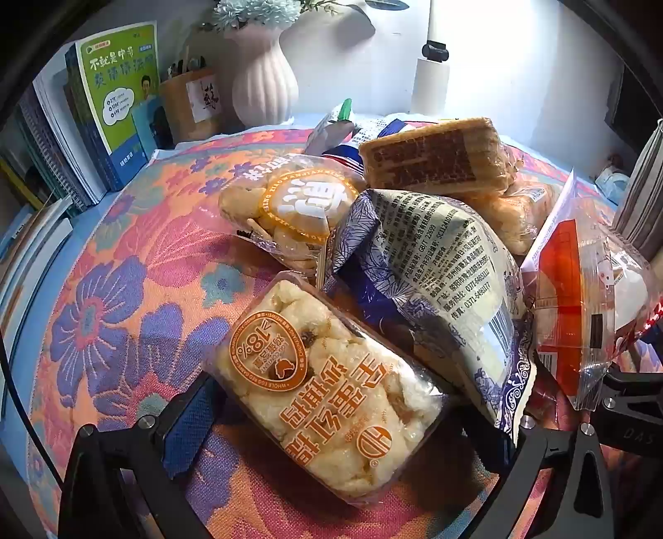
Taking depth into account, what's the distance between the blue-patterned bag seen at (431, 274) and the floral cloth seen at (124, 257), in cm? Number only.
20.5
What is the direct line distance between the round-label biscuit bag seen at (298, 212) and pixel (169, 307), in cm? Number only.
9.0
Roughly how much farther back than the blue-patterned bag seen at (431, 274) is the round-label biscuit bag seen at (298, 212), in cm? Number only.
3.5
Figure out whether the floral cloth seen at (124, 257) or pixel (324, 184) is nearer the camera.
pixel (324, 184)
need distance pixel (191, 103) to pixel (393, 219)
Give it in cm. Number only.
37.1
